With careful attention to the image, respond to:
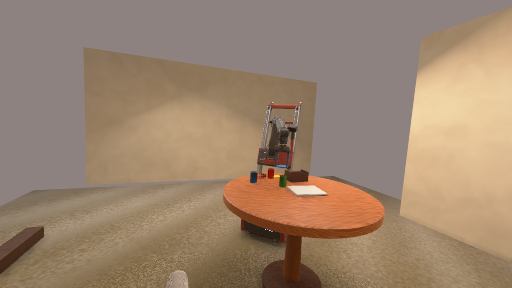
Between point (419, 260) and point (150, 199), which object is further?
point (150, 199)

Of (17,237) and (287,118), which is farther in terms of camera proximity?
(287,118)

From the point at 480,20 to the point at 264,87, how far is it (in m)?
3.40

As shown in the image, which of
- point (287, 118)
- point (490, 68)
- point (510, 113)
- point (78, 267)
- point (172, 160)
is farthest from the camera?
point (287, 118)

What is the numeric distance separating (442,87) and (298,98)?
2.84 m

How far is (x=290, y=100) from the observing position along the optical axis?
16.533ft

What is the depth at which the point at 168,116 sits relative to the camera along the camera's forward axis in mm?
4100

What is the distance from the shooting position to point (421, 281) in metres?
1.76

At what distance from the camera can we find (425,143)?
9.318 ft

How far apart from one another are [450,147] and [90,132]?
5.59m

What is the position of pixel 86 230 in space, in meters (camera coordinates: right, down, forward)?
(-1.888, 0.963, 2.257)

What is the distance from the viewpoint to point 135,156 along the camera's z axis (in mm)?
3967

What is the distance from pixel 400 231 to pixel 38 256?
390.4cm

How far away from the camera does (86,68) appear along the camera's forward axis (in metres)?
3.56

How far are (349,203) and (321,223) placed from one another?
426 millimetres

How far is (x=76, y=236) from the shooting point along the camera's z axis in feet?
7.01

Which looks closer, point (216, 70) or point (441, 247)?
point (441, 247)

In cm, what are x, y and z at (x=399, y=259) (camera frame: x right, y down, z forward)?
(144.9, 116.7, 204.7)

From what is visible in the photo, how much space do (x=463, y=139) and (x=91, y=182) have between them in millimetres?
5771

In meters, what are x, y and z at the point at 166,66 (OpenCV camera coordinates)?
(-1.763, -1.526, 3.992)

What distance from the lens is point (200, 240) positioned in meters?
2.19

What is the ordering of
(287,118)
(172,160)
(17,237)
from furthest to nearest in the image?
(287,118) > (172,160) > (17,237)

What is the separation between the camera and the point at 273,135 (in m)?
2.17
